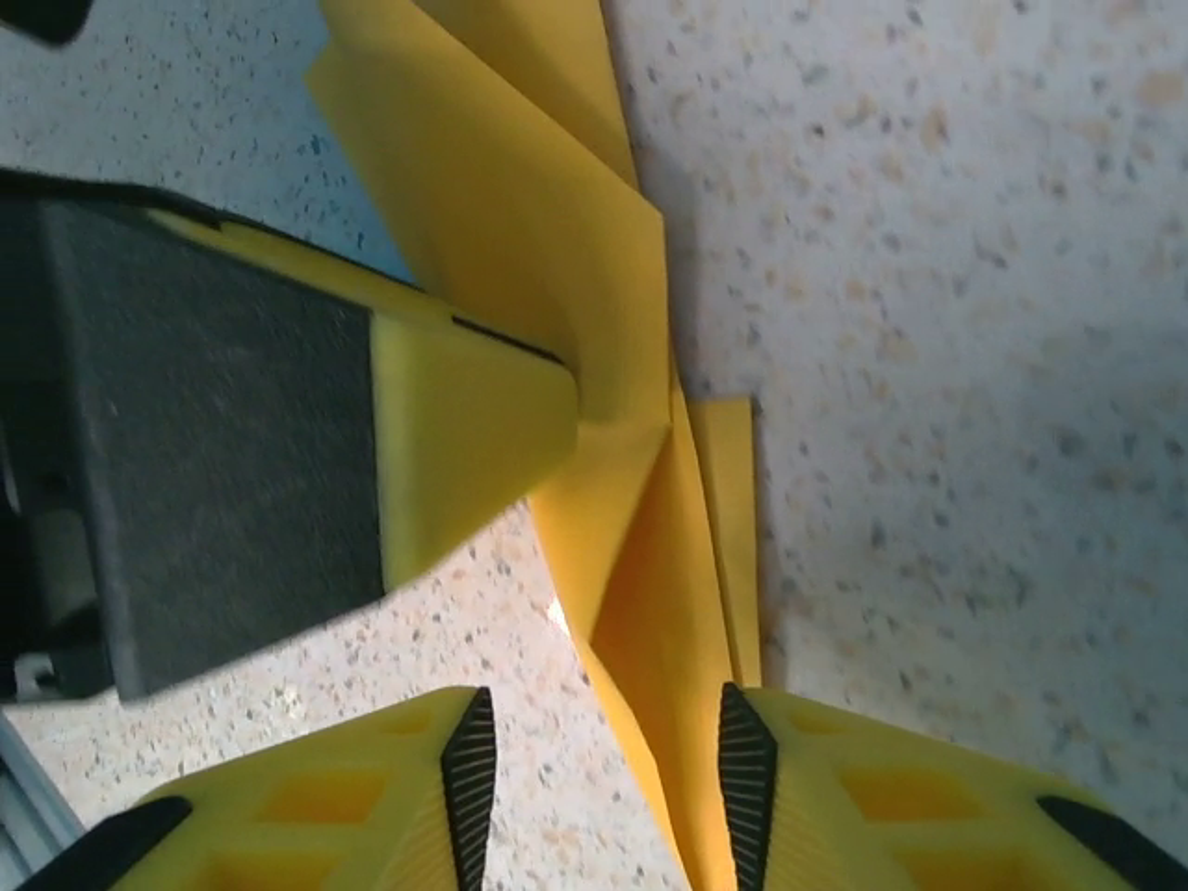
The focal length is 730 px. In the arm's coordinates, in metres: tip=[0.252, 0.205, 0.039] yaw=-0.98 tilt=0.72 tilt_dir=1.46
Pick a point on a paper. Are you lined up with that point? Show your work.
Paper: at (472, 110)
Spot straight below the gripper: (713, 660)
Gap right in the image ≈ -0.046 m
Gap up in the image ≈ 0.100 m
Image right, in the arm's axes = (cos(yaw), sin(yaw)) = (cos(-0.98), sin(-0.98)) = (0.557, -0.830)
Image up, in the arm's axes = (-sin(yaw), cos(yaw)) = (0.830, 0.557)
Move = gap right · image right + gap up · image up = -0.046 · (0.557, -0.830) + 0.100 · (0.830, 0.557) = (0.057, 0.094) m
New position = tip + move = (0.252, 0.205) + (0.057, 0.094) = (0.309, 0.299) m
Length of the move = √(0.057² + 0.094²) = 0.110 m
Lined up (within 0.02 m)? 0.110 ≥ 0.02, so no
